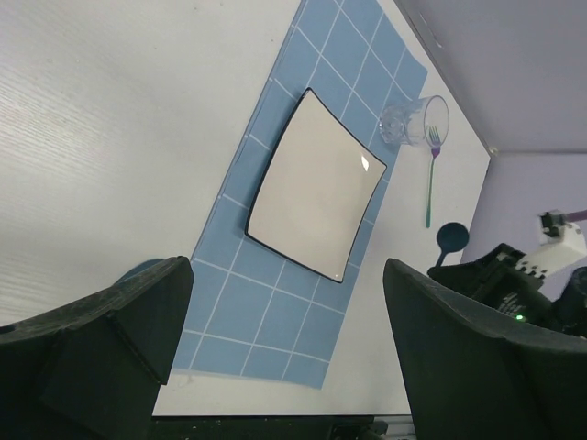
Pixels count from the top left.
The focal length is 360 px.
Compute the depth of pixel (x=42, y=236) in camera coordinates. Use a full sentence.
Pixel (x=42, y=236) is at a depth of 314mm.
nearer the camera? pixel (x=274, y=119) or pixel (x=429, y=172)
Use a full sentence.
Weighing pixel (x=274, y=119) against pixel (x=429, y=172) for camera distance, the nearer is pixel (x=274, y=119).
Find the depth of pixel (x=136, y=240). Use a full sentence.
Pixel (x=136, y=240) is at a depth of 369mm.
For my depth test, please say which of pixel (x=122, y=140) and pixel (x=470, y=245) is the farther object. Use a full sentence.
As for pixel (x=122, y=140) and pixel (x=470, y=245), the farther away is pixel (x=470, y=245).
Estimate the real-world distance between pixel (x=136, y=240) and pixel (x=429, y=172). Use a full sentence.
Pixel (x=136, y=240) and pixel (x=429, y=172) are 602mm apart.
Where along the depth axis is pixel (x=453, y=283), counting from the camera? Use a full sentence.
The camera depth at pixel (x=453, y=283) is 445mm.
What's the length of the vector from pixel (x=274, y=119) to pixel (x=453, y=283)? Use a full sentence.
A string stretched from pixel (x=274, y=119) to pixel (x=453, y=283) would measure 308mm.
